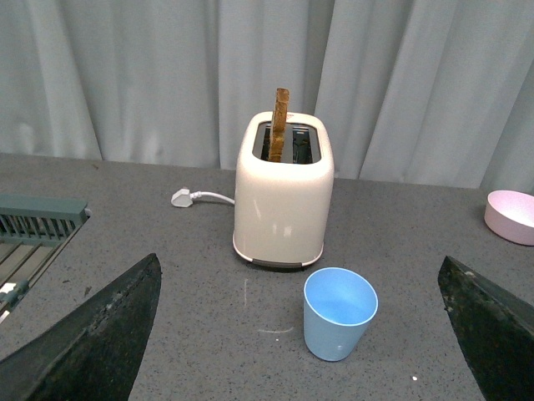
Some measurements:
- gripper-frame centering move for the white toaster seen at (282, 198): Right by 10 mm / down by 134 mm.
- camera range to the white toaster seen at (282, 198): 416 mm.
